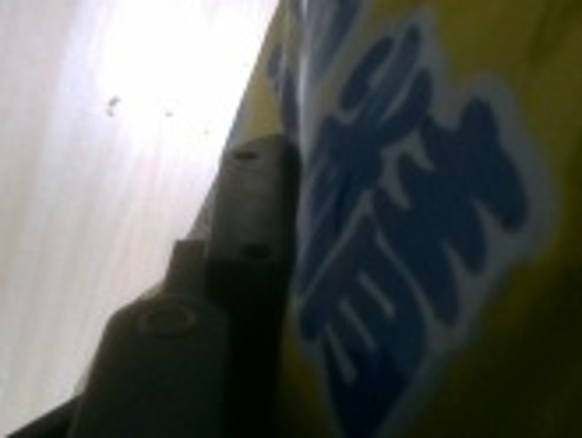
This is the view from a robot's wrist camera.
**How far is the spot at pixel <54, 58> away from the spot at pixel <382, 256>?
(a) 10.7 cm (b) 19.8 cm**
b

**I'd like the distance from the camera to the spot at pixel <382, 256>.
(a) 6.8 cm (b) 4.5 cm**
a

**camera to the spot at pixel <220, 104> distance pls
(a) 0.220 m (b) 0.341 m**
b

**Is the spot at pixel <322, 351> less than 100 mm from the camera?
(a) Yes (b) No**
a

